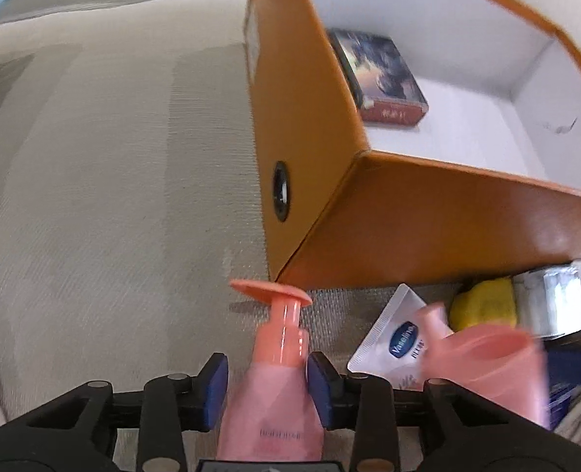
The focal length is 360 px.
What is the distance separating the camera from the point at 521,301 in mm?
207

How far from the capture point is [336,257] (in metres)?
0.148

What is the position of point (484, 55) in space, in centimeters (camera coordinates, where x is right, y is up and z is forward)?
(18.2, 17.4, 28.1)

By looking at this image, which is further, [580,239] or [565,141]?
[565,141]

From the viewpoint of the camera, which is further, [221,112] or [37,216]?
[221,112]

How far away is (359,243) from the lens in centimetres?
13.7

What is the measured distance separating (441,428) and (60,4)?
0.451 meters

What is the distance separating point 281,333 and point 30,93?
247 mm

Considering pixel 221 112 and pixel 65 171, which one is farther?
pixel 221 112

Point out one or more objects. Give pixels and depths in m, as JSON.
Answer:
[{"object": "orange box", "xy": [439, 221], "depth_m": 0.125}, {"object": "pink pump bottle", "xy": [272, 401], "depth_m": 0.129}, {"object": "white Vaseline tube", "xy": [396, 340], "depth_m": 0.181}]

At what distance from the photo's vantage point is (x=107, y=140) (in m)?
0.203

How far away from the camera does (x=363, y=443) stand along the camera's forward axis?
0.065 metres

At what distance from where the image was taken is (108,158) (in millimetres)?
198

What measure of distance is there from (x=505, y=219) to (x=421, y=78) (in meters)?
0.218

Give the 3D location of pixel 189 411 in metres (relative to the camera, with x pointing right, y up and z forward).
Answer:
(-0.027, -0.046, 0.087)

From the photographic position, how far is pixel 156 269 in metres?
0.178

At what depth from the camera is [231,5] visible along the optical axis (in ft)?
0.974

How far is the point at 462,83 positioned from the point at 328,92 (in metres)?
0.282
